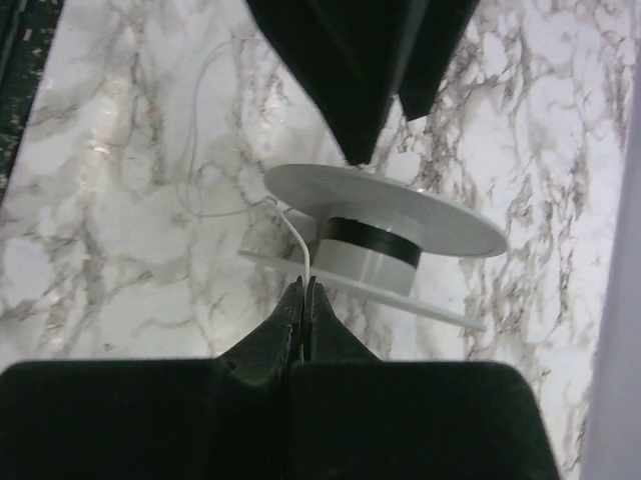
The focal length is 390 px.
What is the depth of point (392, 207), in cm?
26.9
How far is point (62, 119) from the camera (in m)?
0.344
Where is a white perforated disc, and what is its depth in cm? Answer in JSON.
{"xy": [453, 230], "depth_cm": 27.6}
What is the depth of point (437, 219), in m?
0.264
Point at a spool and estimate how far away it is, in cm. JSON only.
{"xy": [379, 222], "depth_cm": 28.1}
